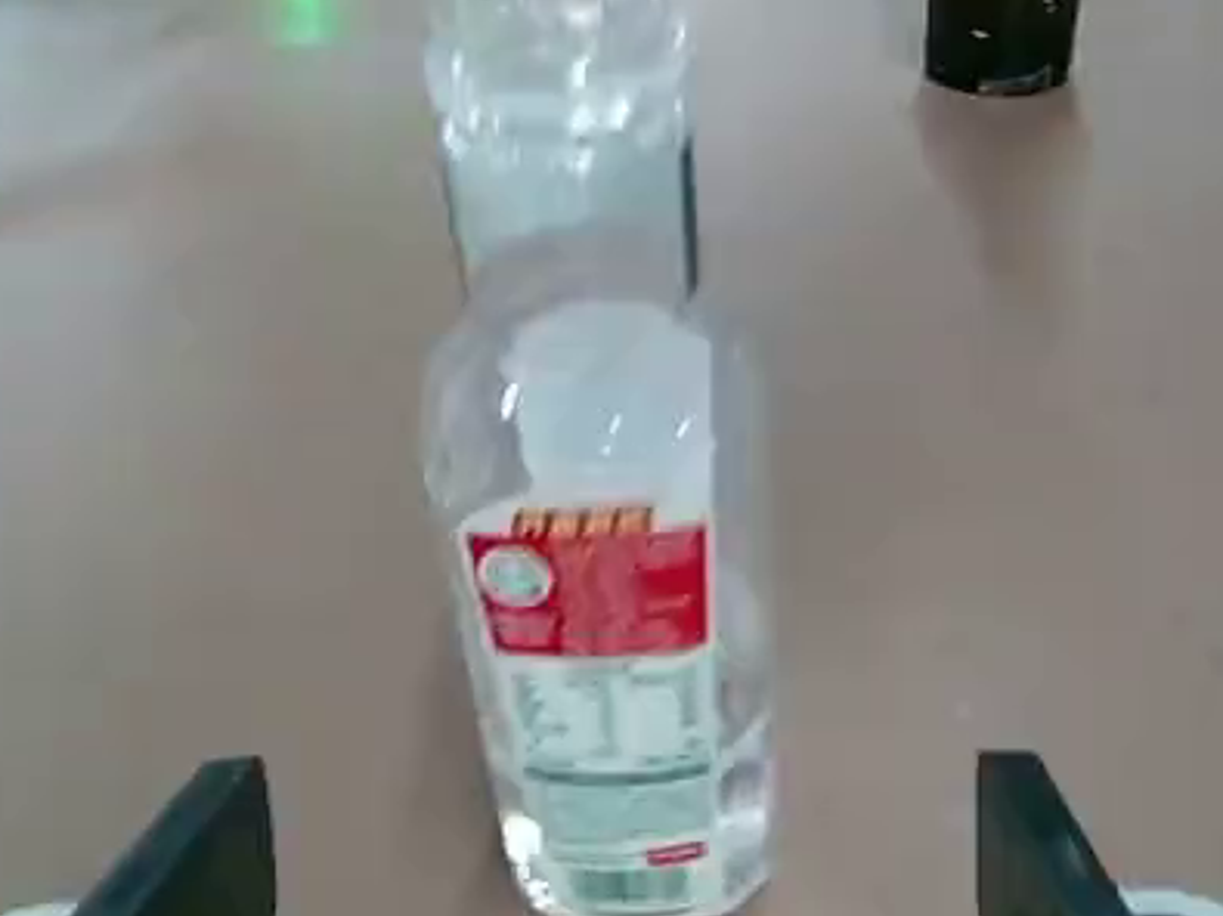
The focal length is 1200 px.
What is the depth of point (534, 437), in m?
0.196
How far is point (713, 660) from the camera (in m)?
0.224
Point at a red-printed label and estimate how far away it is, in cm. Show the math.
Position in the image: (583, 583)
Opposite edges: (478, 581), (704, 581)
Apparent size = 704 - 478 = 226 px
Real size ~ 3.9 cm
Distance = focal length * real size / apparent size = 1200 * 3.9 / 226 = 20.7 cm
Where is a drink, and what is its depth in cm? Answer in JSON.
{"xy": [589, 410], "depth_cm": 19.5}
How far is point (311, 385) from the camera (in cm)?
45.2
